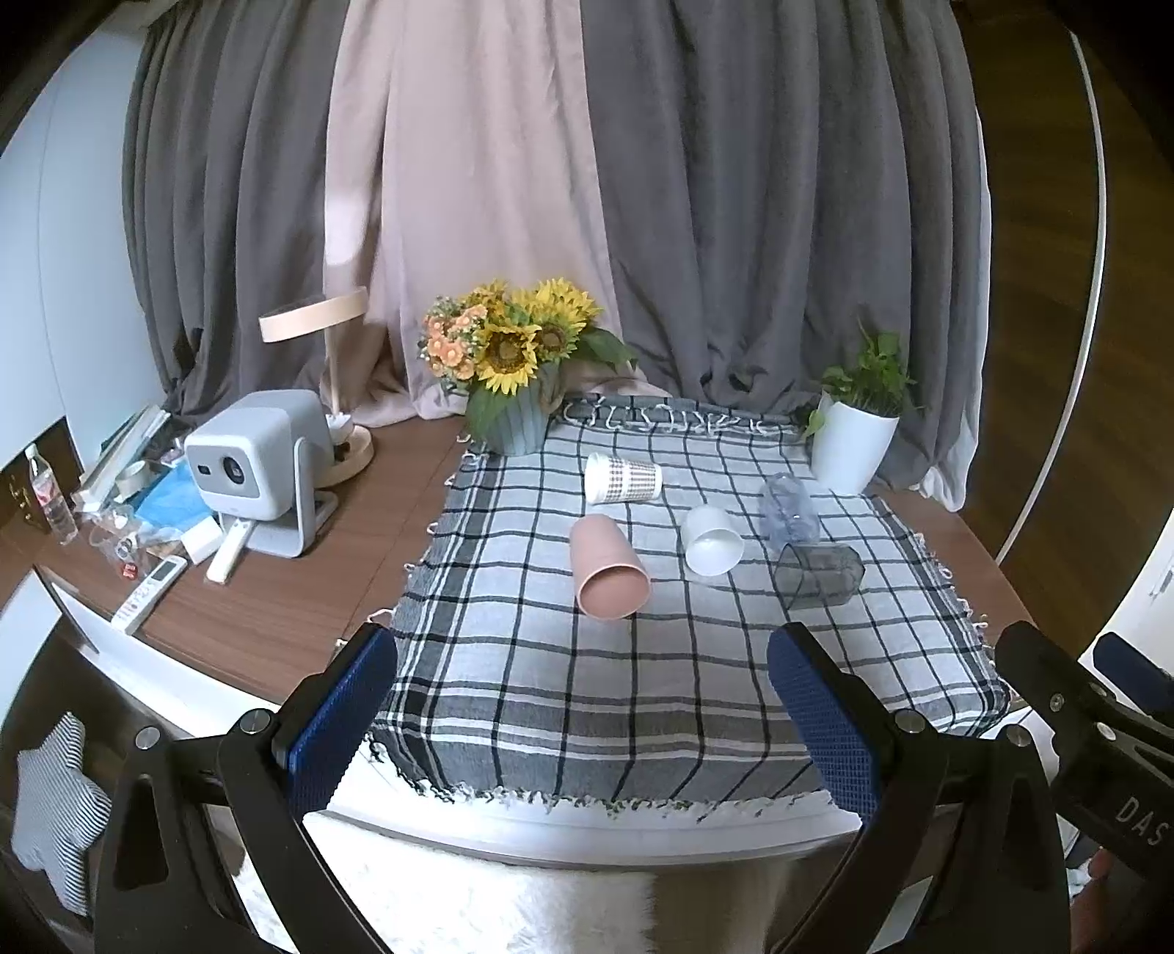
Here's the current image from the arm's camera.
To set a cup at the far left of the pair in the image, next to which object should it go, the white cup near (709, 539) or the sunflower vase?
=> The sunflower vase
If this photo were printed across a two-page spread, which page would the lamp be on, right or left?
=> Left
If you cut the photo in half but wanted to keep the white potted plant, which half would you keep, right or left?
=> Right
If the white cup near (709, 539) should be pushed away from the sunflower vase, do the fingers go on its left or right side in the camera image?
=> Left
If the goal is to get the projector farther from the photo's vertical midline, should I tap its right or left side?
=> Right
